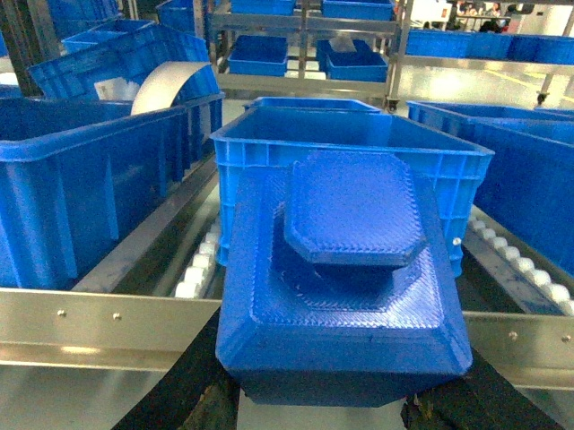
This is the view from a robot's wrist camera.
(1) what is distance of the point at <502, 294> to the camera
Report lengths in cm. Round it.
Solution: 42 centimeters.
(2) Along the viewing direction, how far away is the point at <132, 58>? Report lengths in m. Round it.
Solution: 0.77 meters.
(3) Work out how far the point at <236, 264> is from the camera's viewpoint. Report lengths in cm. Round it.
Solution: 7 centimeters.
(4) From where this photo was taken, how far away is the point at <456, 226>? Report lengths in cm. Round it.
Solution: 44 centimeters.
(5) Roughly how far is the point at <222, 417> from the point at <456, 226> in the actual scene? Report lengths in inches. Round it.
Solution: 17 inches.
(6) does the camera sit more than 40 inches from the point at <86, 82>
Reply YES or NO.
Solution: NO.
